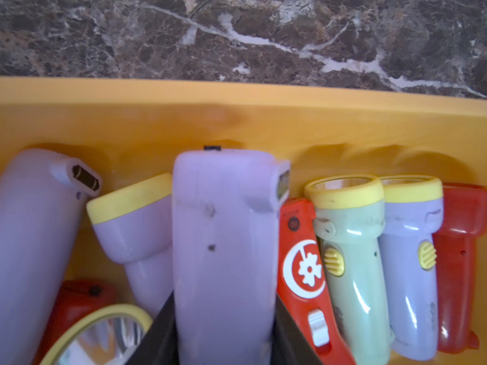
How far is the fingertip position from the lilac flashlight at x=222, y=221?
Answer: about 49 mm
